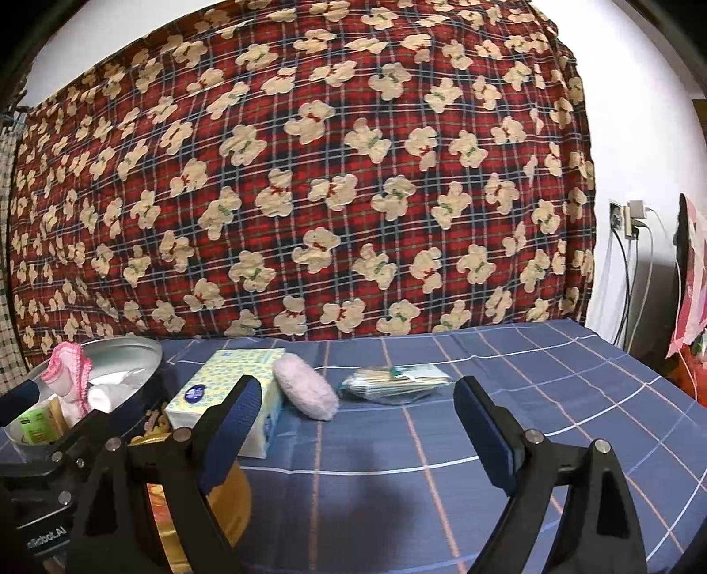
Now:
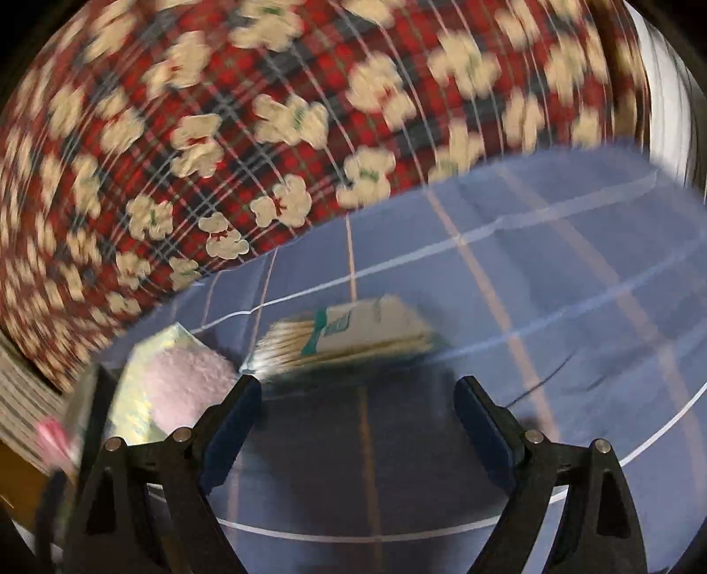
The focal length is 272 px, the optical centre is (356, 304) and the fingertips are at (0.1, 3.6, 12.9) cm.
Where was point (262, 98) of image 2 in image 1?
[367, 244]
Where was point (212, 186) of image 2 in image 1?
[310, 280]
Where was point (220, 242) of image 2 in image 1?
[288, 319]
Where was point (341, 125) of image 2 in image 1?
[399, 281]
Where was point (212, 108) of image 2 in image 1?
[339, 233]
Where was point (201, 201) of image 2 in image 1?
[297, 285]
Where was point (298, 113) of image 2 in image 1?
[380, 263]
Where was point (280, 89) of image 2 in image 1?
[378, 245]
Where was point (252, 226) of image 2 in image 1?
[316, 319]
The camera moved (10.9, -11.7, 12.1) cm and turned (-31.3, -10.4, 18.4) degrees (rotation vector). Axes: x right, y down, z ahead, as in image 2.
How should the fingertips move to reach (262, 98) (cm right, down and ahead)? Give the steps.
Same point in image 1: (367, 244)
Lens distortion: too large to triangulate
Estimated depth: about 18.8 cm
Right of the camera: about -8.8 cm
Down from the camera: about -19.2 cm
From the fingertips = (right, down, depth) - fingertips = (-8.8, -19.2, 18.8) - (0.1, 3.6, 12.9) = (-8.9, -22.8, 5.9) cm
Would the fingertips close on that exact spot? no
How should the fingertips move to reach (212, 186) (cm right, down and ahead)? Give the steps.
Same point in image 1: (310, 280)
Lens distortion: too large to triangulate
Estimated depth: about 24.4 cm
Right of the camera: about -15.6 cm
Down from the camera: about -12.7 cm
From the fingertips = (right, down, depth) - fingertips = (-15.6, -12.7, 24.4) - (0.1, 3.6, 12.9) = (-15.7, -16.3, 11.5) cm
Would the fingertips close on that exact spot? no
